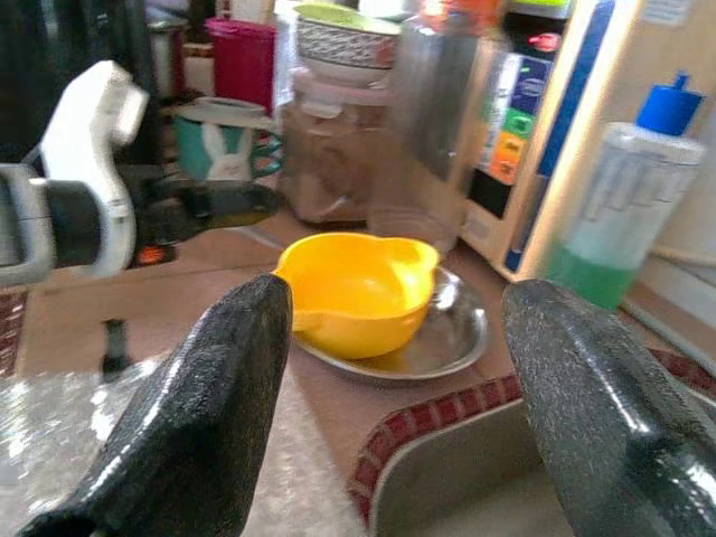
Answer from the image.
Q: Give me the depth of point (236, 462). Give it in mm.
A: 66 millimetres
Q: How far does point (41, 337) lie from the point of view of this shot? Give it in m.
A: 0.290 metres
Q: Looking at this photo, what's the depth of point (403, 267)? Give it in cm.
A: 34.6 centimetres
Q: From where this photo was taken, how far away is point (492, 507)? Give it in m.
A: 0.382 metres
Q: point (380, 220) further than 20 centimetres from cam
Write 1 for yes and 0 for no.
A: 1
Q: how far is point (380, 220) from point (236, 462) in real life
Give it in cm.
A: 39.6 centimetres
